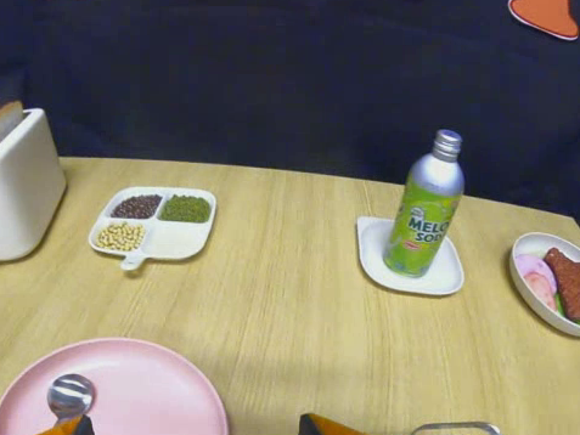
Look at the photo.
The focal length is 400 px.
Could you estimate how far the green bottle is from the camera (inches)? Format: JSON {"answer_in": 15.9}
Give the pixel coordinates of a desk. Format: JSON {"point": [286, 322]}
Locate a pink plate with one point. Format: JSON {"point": [152, 419]}
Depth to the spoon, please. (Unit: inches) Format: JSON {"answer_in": 10.5}
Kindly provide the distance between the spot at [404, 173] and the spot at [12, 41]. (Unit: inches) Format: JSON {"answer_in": 33.4}
